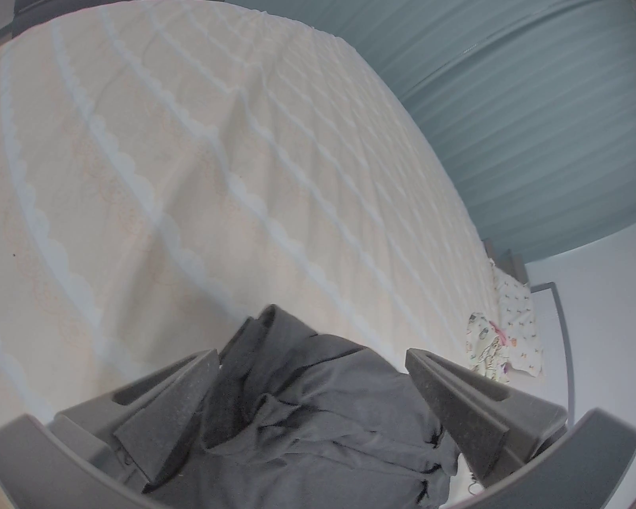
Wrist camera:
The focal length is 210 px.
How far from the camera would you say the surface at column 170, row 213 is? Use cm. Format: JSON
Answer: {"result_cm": 11.9}
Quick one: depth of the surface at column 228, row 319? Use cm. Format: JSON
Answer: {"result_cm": 13.9}
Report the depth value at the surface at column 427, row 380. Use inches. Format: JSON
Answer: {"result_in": 2.8}
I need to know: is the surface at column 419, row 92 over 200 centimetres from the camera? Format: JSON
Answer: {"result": false}
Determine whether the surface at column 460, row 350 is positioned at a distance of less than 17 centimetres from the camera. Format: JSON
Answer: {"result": false}
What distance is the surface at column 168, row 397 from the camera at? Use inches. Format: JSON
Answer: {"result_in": 2.0}
